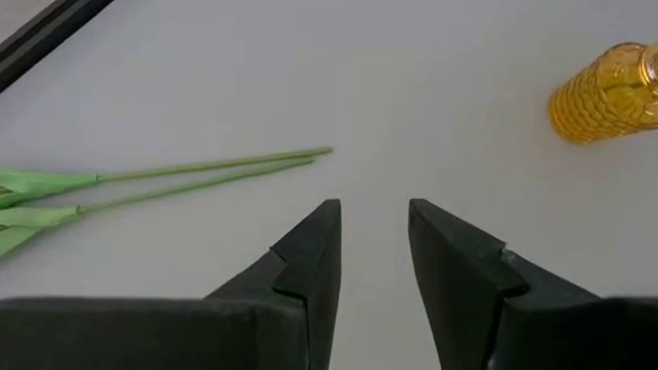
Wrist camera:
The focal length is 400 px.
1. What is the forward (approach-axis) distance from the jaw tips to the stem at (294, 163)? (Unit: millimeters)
Around 213 millimeters
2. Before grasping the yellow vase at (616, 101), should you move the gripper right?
Yes
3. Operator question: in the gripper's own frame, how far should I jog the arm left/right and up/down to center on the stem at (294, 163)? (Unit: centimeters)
Left 4.9 centimeters, down 6.4 centimeters
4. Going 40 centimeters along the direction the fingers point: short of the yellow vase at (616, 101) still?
No
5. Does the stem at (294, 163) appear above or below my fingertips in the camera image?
Above
